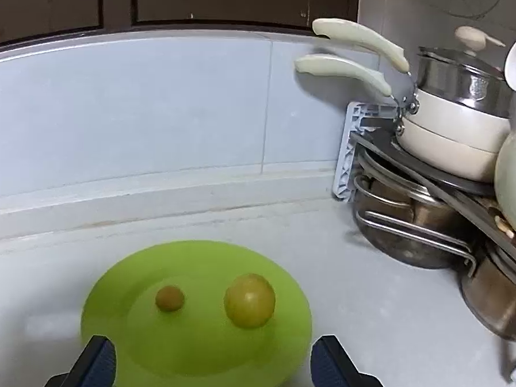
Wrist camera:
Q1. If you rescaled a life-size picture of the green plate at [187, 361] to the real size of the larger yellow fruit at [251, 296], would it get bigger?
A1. No.

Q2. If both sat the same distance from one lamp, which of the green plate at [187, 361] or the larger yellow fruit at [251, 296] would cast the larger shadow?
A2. The green plate.

